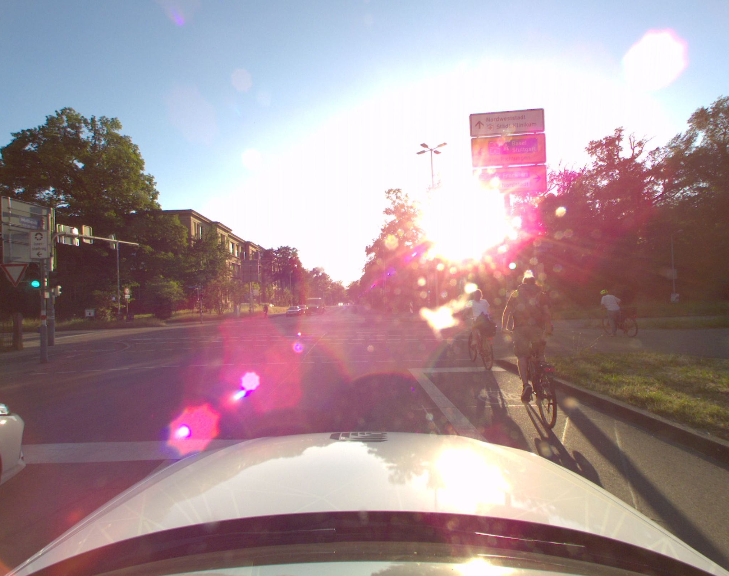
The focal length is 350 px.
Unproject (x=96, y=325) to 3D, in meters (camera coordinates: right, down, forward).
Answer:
(-24.04, 3.31, 30.24)

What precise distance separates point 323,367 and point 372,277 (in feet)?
149

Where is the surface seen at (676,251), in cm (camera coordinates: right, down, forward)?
(3204, -362, 3720)

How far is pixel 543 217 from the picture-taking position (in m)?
37.2

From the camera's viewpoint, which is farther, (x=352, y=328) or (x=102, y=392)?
(x=352, y=328)

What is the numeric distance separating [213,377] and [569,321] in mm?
20628

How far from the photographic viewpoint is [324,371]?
301 inches

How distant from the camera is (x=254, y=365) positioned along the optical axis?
8.71m

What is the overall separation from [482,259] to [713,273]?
81.0 feet

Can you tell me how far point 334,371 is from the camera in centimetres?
770

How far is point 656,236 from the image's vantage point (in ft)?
128

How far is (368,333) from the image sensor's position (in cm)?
1674

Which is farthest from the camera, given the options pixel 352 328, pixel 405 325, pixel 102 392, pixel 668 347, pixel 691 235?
pixel 691 235

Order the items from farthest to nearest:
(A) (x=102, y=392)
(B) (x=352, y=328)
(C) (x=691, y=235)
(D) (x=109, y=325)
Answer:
1. (C) (x=691, y=235)
2. (D) (x=109, y=325)
3. (B) (x=352, y=328)
4. (A) (x=102, y=392)

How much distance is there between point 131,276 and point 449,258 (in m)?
39.9

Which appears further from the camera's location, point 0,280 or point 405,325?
point 0,280

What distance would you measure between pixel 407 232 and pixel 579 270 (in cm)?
2099

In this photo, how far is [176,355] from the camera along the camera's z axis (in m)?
11.1

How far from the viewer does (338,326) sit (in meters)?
21.9

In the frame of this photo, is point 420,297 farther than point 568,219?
Yes

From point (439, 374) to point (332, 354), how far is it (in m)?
4.00

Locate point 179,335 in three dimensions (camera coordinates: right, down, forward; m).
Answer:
(-10.64, 2.68, 19.50)

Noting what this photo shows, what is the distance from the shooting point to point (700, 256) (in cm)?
3878
